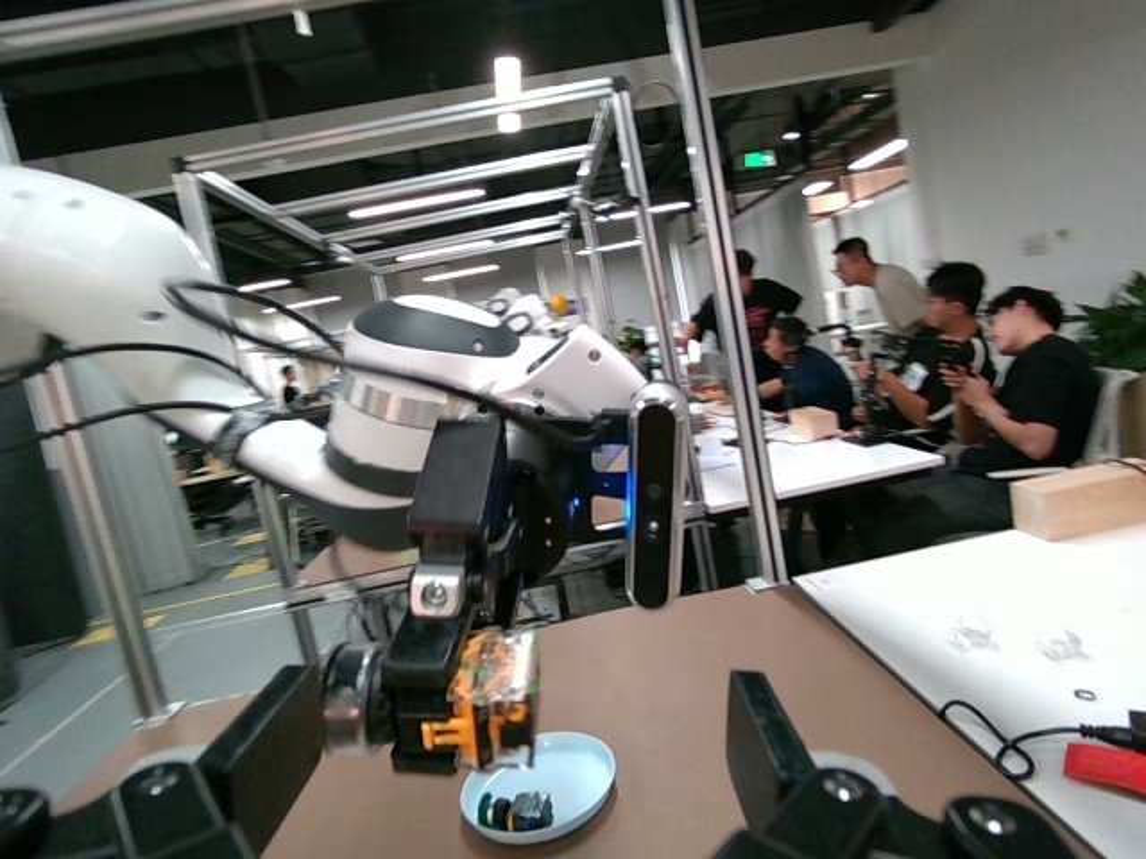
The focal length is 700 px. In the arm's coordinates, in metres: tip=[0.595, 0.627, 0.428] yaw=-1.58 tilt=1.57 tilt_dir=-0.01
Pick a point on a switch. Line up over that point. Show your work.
Switch: pixel (480, 697)
Spot straight below the gripper: below the image
Gap right in the image ≈ -0.034 m
Gap up in the image ≈ 0.090 m
Image right, in the arm's axes = (cos(yaw), sin(yaw)) = (cos(-1.58), sin(-1.58)) = (-0.009, -1.000)
Image up, in the arm's axes = (-sin(yaw), cos(yaw)) = (1.000, -0.009)
Move = gap right · image right + gap up · image up = -0.034 · (-0.009, -1.000) + 0.090 · (1.000, -0.009) = (0.090, 0.033) m
New position = tip + move = (0.595, 0.627) + (0.090, 0.033) = (0.685, 0.660) m
Distance to move = √(0.090² + 0.033²) = 0.096 m
Lined up before moving (within 0.02 m)? 0.096 ≥ 0.02, so no
